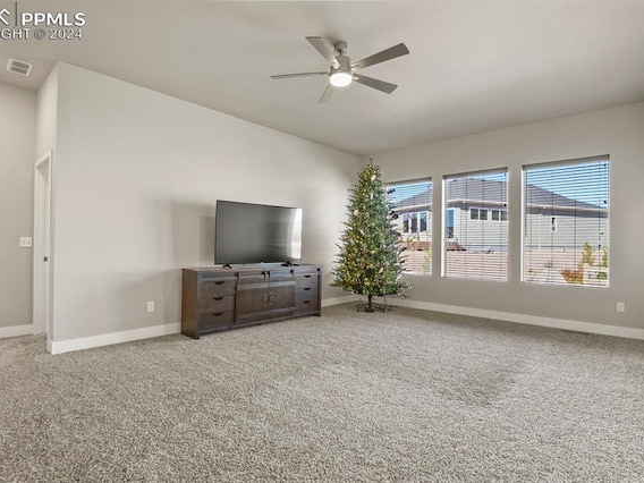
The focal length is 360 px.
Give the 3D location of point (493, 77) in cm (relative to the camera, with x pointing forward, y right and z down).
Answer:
(392, 180, -172)

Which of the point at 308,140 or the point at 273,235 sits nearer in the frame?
the point at 273,235

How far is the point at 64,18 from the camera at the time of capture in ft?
9.33

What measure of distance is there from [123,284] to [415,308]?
15.1 ft

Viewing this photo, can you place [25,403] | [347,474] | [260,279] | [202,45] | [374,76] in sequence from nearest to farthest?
[347,474] → [25,403] → [202,45] → [374,76] → [260,279]

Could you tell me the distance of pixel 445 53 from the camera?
3.43m

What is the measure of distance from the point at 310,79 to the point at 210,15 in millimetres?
1350

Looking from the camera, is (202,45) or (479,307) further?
(479,307)

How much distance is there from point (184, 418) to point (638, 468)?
2.47 metres

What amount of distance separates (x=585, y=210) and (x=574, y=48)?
253 cm

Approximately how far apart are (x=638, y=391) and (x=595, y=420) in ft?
2.71

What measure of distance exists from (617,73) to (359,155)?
13.7 feet

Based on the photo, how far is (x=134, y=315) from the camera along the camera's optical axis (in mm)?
4056

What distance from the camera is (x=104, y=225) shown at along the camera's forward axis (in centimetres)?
383

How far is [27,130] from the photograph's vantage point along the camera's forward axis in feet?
13.5

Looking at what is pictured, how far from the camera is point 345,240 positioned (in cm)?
631

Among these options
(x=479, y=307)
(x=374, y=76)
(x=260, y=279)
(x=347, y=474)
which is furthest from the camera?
(x=479, y=307)

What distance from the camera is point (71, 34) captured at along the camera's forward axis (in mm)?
3062

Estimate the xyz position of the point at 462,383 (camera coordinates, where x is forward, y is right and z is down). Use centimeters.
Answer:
(297, 111, 114)

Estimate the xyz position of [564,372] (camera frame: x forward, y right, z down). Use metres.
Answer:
(3.29, 2.12, 1.15)

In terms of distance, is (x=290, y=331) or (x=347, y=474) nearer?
(x=347, y=474)

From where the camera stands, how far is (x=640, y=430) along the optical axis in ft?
7.52

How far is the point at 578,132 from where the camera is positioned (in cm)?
503
